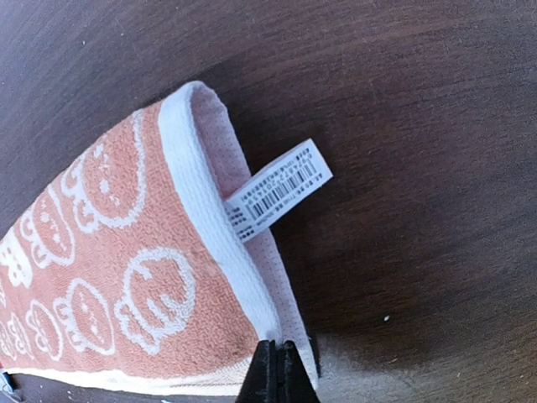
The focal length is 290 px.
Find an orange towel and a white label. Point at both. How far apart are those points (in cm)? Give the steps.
Orange towel: pixel (132, 290), depth ≈ 10.8 cm
White label: pixel (300, 171), depth ≈ 9.3 cm
Gap in the image plane ≈ 8.4 cm
Depth gap = 10.8 − 9.3 = 1.5 cm
Straight-line distance = √(gap in the image plane² + depth gap²) = √(8.4² + 1.5²) = 8.5 cm
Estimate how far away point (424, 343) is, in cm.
9.0
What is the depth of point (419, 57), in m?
0.08
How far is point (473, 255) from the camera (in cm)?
8.3
